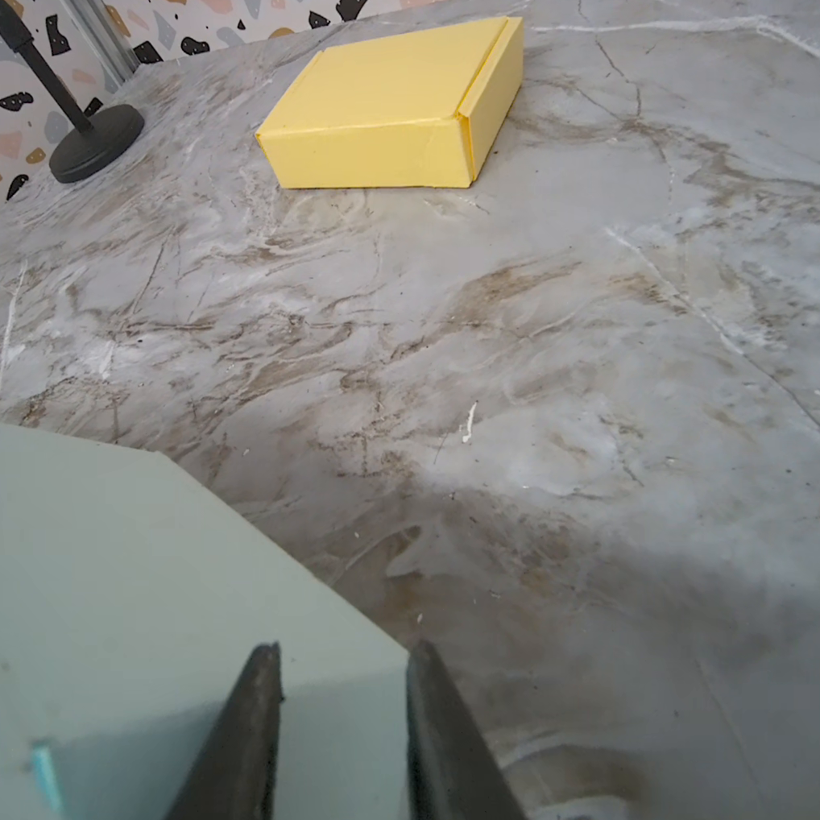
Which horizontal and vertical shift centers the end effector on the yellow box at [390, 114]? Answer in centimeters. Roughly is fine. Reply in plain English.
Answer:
For a straight-on approach to the yellow box, shift the end effector 3 centimetres right and 6 centimetres up.
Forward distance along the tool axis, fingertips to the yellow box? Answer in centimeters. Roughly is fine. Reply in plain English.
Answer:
Projected onto the approach axis, the distance from the fingertips to the yellow box comes to 29 centimetres.
